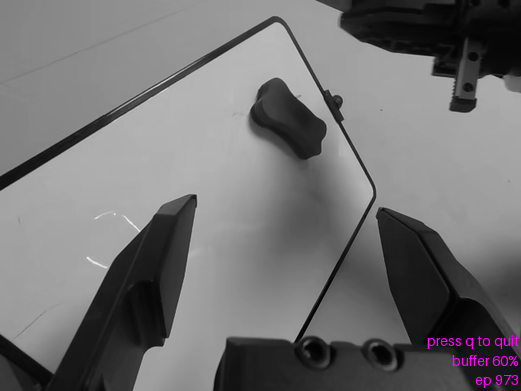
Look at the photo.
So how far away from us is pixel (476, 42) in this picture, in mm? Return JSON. {"value_mm": 202}
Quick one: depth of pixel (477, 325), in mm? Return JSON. {"value_mm": 76}
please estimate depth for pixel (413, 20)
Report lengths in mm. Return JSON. {"value_mm": 218}
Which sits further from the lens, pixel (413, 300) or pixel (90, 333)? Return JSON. {"value": "pixel (413, 300)"}
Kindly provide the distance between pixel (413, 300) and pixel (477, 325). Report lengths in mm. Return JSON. {"value_mm": 21}
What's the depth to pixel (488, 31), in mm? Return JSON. {"value_mm": 198}
